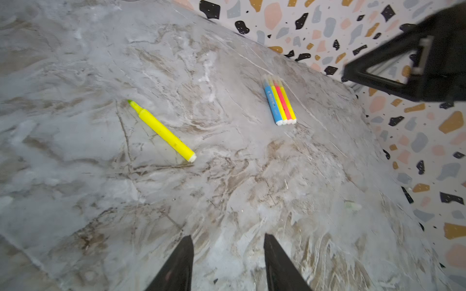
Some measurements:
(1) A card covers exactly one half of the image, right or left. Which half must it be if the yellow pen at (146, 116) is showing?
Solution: Right.
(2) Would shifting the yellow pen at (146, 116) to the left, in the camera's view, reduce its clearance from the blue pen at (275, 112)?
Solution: No.
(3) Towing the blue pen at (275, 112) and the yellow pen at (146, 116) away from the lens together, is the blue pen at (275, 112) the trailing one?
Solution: No.
